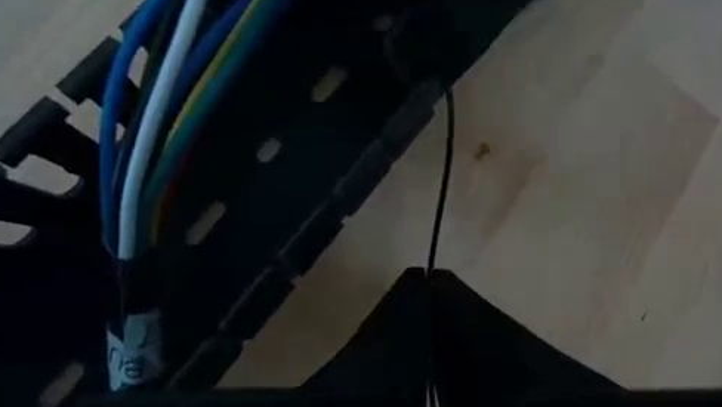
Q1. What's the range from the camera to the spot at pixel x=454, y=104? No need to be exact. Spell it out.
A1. Fourteen centimetres

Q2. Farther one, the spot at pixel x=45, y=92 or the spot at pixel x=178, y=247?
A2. The spot at pixel x=45, y=92

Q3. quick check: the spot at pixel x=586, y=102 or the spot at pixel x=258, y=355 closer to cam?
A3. The spot at pixel x=258, y=355

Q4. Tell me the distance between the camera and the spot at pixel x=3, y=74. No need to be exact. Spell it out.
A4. Thirteen centimetres

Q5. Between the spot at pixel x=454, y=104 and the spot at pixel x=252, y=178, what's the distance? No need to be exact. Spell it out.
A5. Seven centimetres

